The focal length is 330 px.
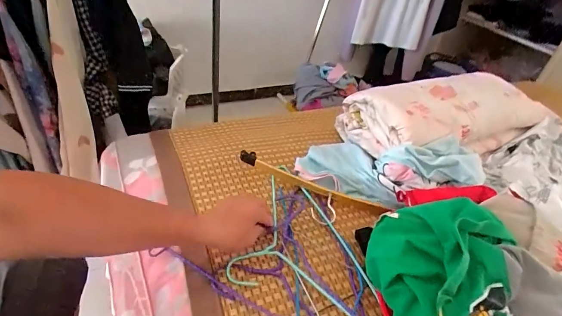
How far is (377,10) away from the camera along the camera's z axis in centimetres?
166.9

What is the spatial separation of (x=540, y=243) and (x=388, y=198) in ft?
0.879

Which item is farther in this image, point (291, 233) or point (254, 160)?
point (254, 160)

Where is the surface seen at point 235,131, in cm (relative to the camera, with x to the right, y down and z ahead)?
(-11.8, -6.9, 87.3)

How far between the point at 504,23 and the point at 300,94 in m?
1.245

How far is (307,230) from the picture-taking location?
24.95 inches

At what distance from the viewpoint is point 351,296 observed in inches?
21.04

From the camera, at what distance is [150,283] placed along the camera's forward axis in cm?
51.6

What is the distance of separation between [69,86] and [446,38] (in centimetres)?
179.1

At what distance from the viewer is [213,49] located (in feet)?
5.859

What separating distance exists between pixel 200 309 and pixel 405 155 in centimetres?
45.5

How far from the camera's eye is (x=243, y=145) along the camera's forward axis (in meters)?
0.798

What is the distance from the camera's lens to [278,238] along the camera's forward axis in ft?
1.941

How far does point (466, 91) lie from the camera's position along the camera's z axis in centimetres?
75.2

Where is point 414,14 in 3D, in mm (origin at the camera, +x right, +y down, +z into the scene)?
(659, -706, 1651)

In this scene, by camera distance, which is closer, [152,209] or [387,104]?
[152,209]

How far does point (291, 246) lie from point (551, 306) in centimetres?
36.1

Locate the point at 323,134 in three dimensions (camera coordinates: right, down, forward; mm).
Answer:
(111, -62, 879)

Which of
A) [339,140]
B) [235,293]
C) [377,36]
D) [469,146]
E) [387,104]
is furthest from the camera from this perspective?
[377,36]

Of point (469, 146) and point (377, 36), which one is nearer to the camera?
point (469, 146)

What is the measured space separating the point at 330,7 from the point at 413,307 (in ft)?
4.739

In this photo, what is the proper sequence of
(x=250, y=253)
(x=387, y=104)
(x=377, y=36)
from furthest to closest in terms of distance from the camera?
(x=377, y=36) → (x=387, y=104) → (x=250, y=253)

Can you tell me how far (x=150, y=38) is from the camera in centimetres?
146.2
